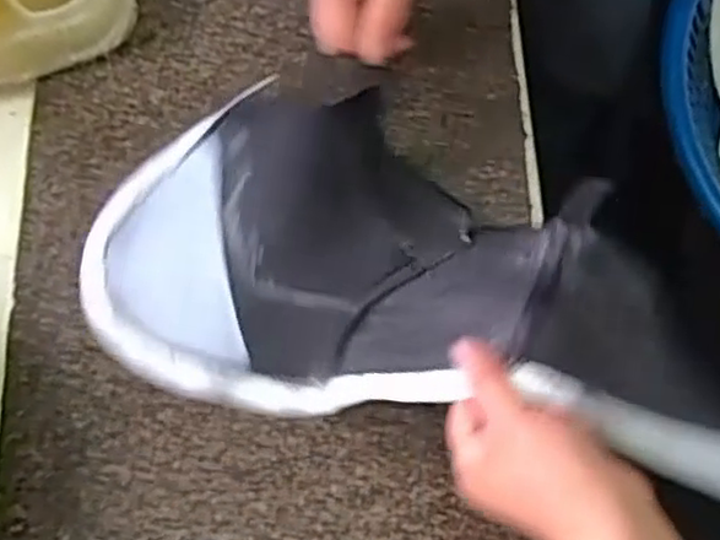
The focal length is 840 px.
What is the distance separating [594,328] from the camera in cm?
45.5

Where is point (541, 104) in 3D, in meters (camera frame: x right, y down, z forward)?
(0.191, -0.171, 0.865)

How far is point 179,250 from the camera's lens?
0.56 metres

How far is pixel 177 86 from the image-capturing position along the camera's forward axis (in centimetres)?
61.8

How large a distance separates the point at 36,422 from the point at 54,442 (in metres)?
0.02

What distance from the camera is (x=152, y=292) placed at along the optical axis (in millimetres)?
546

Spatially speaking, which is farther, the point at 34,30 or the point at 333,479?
the point at 34,30

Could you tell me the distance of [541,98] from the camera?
86.1 centimetres

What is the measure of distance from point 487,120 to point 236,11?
207 millimetres

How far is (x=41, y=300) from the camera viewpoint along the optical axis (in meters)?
0.57

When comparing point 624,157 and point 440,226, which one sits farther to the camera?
point 624,157

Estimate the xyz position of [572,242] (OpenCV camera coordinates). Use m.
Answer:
(0.127, -0.016, 0.489)

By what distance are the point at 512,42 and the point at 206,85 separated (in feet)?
0.72

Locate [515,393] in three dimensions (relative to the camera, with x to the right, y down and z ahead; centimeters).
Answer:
(7.9, 6.2, 41.5)

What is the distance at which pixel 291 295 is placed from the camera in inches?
20.93

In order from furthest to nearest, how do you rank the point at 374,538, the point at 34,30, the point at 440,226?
the point at 34,30
the point at 440,226
the point at 374,538

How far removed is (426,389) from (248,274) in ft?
0.53

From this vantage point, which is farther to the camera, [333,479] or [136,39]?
[136,39]

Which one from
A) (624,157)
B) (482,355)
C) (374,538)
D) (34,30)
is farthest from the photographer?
(624,157)

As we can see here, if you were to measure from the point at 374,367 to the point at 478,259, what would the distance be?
0.10 metres

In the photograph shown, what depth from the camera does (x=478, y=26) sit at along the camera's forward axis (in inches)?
23.63

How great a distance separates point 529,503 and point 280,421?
18.3 centimetres

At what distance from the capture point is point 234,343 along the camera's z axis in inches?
20.99
